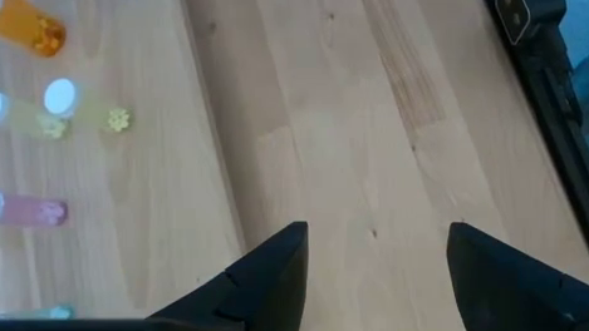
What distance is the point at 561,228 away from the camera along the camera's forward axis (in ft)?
0.910

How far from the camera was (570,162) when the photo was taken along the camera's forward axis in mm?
283

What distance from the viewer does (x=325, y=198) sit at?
1.117ft

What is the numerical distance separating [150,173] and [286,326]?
0.958 feet

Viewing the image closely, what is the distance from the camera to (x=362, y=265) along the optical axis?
1.049 feet

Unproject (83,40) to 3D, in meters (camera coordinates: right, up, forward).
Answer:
(-0.195, 0.116, 0.403)

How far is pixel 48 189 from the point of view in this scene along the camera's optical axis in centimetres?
38.2

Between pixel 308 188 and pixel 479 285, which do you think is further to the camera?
pixel 308 188

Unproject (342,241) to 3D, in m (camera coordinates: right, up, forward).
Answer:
(0.040, -0.062, 0.329)

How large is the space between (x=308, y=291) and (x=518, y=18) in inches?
10.39

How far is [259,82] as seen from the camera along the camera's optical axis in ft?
1.260

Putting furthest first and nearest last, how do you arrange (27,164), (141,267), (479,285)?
(27,164)
(141,267)
(479,285)

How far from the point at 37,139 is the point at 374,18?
1.071 ft

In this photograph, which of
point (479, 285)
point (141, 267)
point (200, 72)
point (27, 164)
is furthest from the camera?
point (27, 164)

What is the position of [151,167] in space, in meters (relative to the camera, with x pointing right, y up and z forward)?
(-0.117, -0.002, 0.350)

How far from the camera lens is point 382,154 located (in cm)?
33.2

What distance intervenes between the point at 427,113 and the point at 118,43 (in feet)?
0.926

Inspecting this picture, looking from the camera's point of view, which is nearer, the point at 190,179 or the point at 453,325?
the point at 453,325

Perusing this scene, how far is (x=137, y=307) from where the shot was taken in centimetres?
32.9

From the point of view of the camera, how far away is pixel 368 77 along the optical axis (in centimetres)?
35.0

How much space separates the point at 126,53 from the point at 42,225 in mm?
164

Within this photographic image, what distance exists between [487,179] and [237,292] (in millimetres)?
282
